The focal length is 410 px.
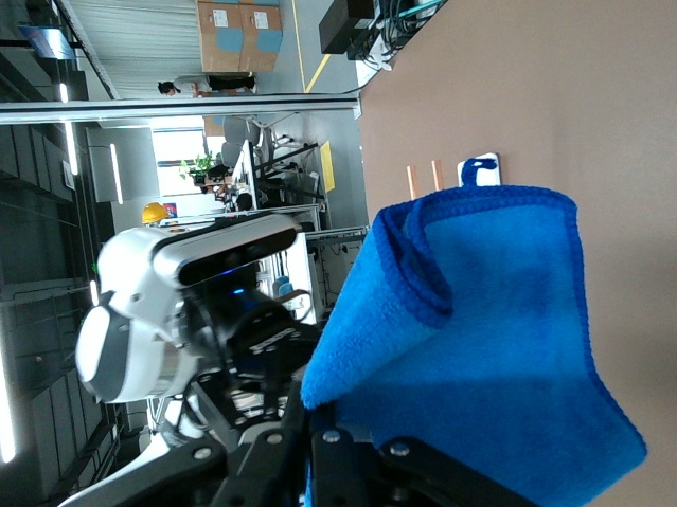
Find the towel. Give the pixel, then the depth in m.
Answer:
[487,350], 0.167 m

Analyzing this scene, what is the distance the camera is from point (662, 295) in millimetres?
478

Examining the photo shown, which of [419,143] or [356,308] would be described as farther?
[419,143]

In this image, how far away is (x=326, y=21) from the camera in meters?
1.051

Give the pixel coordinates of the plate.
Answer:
(482,169)

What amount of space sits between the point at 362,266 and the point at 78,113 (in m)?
1.052

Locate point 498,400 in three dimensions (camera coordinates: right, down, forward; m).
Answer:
(0.064, 0.059, 0.163)

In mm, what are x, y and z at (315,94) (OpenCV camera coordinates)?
(-67, -456, 1175)

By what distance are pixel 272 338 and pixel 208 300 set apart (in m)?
0.048

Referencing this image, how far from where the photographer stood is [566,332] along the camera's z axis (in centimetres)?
17.5

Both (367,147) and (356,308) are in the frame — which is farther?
(367,147)

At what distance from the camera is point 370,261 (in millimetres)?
149

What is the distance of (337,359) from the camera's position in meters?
0.136

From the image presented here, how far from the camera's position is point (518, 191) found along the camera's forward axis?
0.588ft

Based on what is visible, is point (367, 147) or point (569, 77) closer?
point (569, 77)

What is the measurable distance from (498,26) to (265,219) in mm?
609

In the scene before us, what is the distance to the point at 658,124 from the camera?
45.9 centimetres

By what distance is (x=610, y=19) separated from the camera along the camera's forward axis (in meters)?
0.494

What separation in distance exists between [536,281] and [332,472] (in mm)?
124
